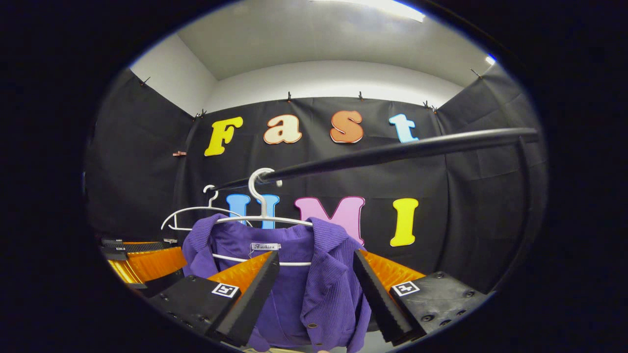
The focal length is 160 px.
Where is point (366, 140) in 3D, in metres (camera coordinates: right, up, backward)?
(0.276, 0.243, -0.802)

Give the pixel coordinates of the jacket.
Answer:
(324, 289)

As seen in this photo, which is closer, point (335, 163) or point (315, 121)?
point (335, 163)

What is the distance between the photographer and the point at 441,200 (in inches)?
28.10

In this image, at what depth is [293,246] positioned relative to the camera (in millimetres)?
261

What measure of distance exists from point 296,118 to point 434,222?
106.7cm

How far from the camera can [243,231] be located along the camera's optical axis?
0.266m

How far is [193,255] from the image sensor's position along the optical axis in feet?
0.577

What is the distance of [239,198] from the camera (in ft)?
2.454

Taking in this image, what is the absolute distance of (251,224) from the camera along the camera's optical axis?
705mm

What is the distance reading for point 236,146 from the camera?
83.1 centimetres

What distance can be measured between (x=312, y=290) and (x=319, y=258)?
3.08 inches

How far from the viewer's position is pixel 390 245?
661 mm

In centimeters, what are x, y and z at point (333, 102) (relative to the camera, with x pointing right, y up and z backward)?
(11.5, 56.9, -89.6)

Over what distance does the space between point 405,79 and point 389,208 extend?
1833 mm

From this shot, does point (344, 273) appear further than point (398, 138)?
No

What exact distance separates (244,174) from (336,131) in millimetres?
565

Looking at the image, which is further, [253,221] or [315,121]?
[315,121]
